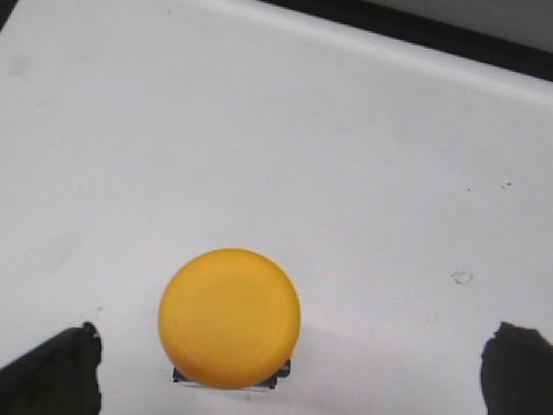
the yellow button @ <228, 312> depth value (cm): 14.5
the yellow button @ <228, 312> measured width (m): 0.038
